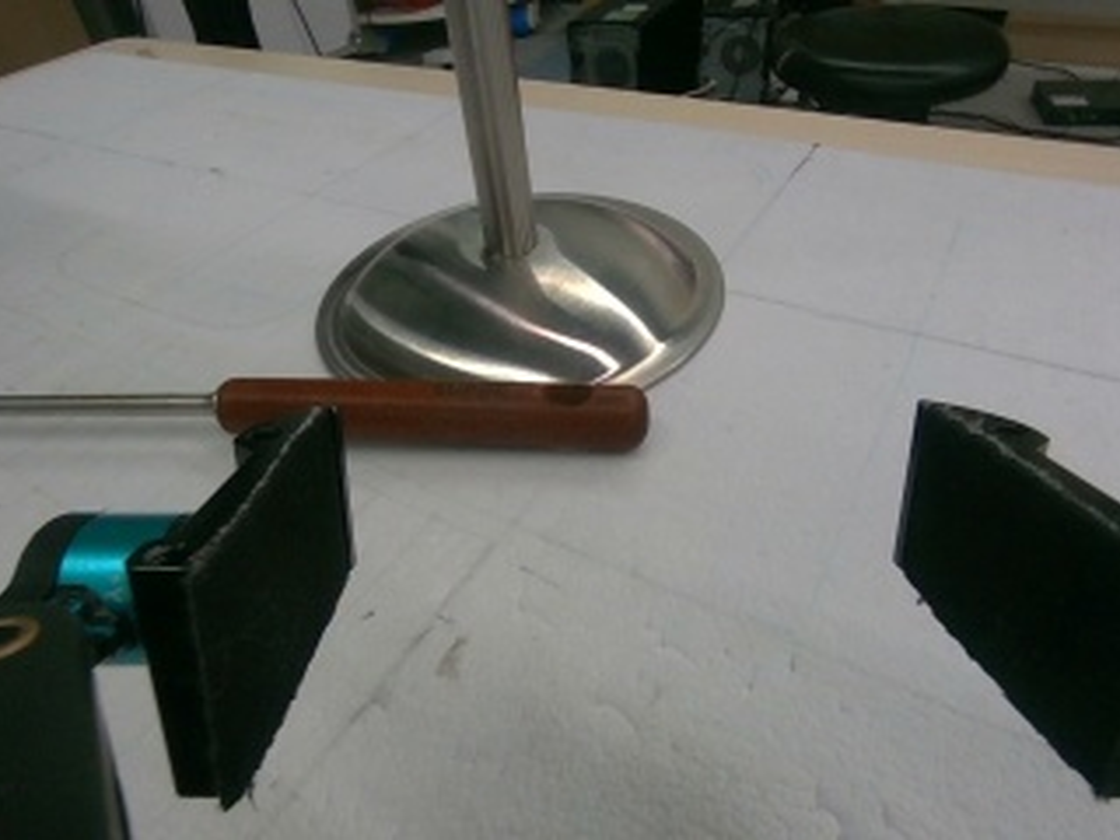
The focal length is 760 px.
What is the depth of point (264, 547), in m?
0.076
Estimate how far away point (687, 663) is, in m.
0.162
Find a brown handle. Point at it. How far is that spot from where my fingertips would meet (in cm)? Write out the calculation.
Where the fingertips would meet: pixel (604, 478), depth ≈ 11.2 cm
Brown handle: pixel (505, 414), depth ≈ 20.7 cm
Ahead = object depth − fingertip depth = 20.7 − 11.2 = 9.5 cm
Right of the fingertips ≈ -1.9 cm
Down from the fingertips ≈ -1.0 cm
Total distance = √(ahead² + right² + down²) = √(9.5² + (-1.9)² + (-1.0)²) = 9.7 cm
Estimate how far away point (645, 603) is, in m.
0.175
